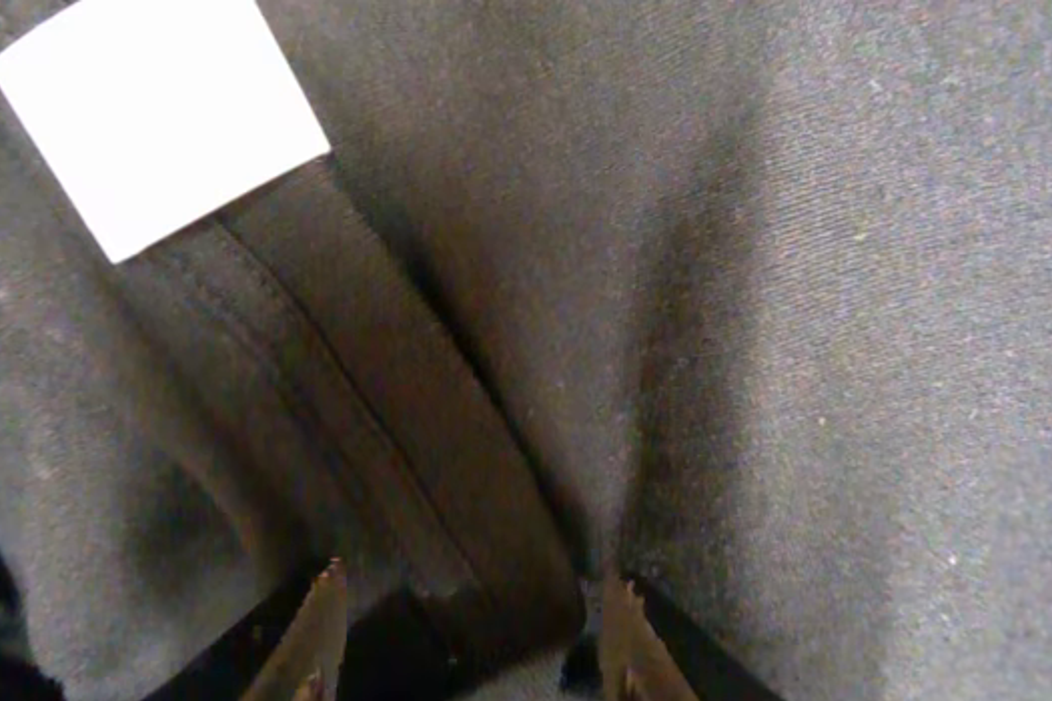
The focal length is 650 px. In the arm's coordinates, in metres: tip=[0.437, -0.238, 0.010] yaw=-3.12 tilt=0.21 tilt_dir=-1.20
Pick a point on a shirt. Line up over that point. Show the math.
Shirt: pixel (796, 301)
Going straight down, the gripper lands at: (474, 567)
Error right in the picture ~ 0.046 m
Error up in the picture ~ 0.042 m
Picture right, in the arm's axes = (cos(yaw), sin(yaw)) = (cos(-3.12), sin(-3.12)) = (-1.000, -0.022)
Picture up, in the arm's axes = (-sin(yaw), cos(yaw)) = (0.022, -1.000)
Move = error right * picture right + error up * picture up = 0.046 * (-1.000, -0.022) + 0.042 * (0.022, -1.000) = (-0.045, -0.043) m
Goal = tip + move = (0.437, -0.238) + (-0.045, -0.043) = (0.392, -0.281) m
Length of the move = sqrt((-0.045)**2 + (-0.043)**2) = 0.062 m
Lined up to begin with (within 0.02 m)? 0.062 >= 0.02, so no
